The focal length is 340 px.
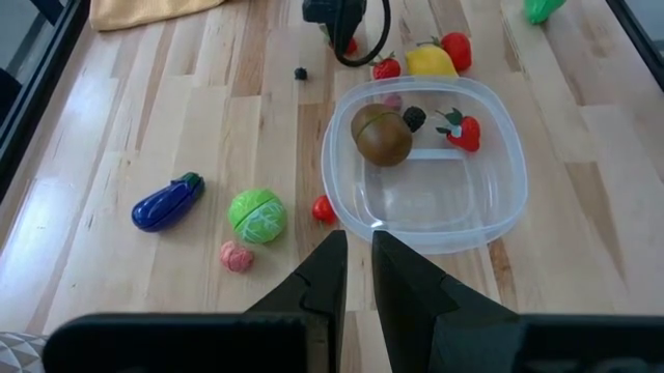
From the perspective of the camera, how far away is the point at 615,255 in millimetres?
288

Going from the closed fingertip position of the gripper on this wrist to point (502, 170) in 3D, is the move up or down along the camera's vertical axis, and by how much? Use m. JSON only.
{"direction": "up", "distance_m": 0.038}

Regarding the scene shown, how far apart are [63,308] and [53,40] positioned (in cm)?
35.9

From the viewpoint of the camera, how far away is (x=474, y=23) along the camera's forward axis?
42.4 cm

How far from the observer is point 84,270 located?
314mm

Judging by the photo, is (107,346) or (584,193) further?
(584,193)

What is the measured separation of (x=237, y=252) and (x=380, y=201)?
0.14 meters

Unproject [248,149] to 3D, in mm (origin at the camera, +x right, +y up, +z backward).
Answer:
(-93, 43, -362)

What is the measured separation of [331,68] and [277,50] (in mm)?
78

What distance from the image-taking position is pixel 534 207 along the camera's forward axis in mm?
312

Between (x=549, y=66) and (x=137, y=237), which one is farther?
(x=549, y=66)

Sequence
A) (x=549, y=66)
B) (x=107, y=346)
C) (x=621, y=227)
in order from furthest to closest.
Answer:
(x=549, y=66) > (x=621, y=227) > (x=107, y=346)

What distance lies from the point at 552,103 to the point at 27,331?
1.829 ft

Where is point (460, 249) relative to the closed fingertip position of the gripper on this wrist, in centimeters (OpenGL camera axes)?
(10.2, -3.5, -19.0)

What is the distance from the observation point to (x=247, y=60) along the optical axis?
1.386 ft

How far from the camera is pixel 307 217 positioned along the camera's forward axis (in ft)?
1.06

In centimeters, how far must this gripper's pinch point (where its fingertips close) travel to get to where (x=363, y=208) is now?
21.4

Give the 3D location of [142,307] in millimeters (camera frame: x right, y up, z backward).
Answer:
(-171, -105, -296)

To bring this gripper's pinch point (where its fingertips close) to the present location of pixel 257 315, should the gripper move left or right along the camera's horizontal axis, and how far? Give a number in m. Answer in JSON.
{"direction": "left", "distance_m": 0.018}

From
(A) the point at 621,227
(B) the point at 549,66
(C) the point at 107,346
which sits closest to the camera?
(C) the point at 107,346

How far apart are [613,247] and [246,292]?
1.066 ft

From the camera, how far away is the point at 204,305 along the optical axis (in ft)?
0.96

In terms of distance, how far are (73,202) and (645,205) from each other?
56.1 cm

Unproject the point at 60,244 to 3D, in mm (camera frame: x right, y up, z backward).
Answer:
(-270, -54, -327)

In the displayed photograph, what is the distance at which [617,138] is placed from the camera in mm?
338

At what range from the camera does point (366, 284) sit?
0.957ft
